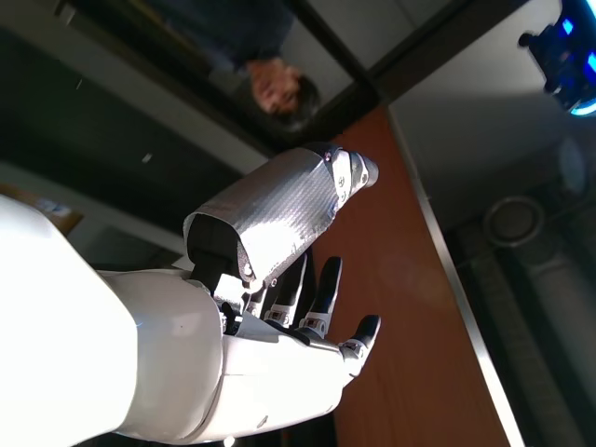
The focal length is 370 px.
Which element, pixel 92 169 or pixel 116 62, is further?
pixel 92 169

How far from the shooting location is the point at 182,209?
3085 mm

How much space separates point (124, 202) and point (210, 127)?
112.0cm

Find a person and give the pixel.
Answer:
(271,65)

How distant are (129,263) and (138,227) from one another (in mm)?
884

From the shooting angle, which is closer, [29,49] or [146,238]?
[29,49]

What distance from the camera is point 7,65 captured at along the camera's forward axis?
6.563ft

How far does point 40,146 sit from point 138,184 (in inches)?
26.10

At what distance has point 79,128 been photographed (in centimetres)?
237.2

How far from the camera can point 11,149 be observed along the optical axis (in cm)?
236.9

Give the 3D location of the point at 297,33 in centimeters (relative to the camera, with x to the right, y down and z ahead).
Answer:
(-2.1, -120.8, 226.6)

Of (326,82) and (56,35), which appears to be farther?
(326,82)

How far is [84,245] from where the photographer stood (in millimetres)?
3506

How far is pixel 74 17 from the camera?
1911 millimetres

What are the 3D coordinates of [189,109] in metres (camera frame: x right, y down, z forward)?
(-0.669, -0.705, 2.189)

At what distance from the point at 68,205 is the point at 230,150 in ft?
4.424

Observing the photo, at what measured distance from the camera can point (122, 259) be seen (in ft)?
12.057

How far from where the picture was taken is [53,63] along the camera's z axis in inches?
80.51
